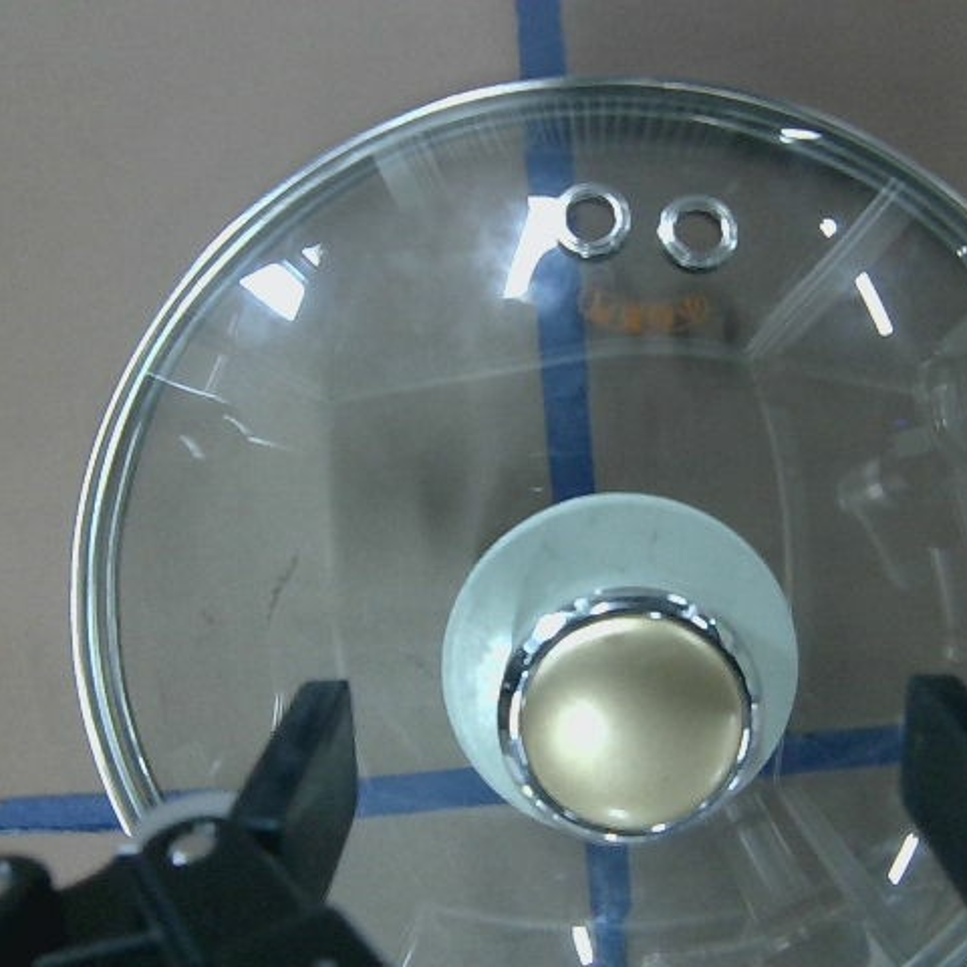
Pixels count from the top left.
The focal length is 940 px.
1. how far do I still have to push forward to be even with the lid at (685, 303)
around 64 millimeters
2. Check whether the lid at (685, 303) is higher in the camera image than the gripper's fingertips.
yes
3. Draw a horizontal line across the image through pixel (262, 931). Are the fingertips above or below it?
above
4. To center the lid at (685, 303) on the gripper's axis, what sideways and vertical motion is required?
15 millimeters to the right; 66 millimeters up
